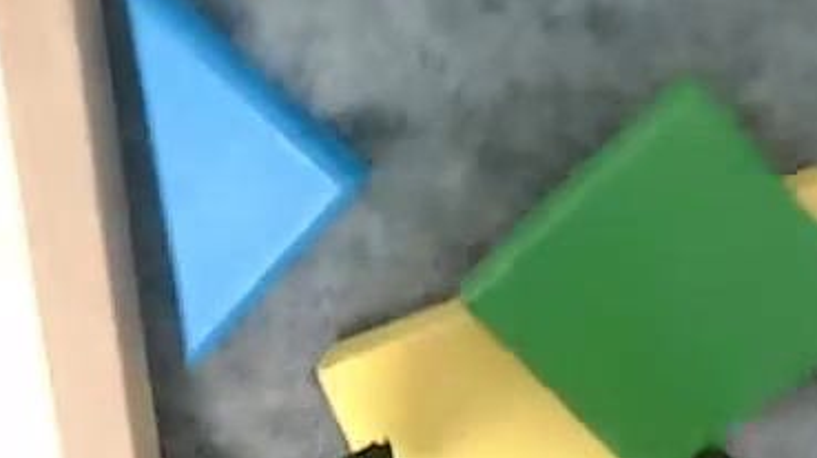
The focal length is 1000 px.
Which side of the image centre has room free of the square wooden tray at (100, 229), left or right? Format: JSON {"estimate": "right"}
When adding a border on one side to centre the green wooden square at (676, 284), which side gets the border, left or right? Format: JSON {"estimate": "right"}
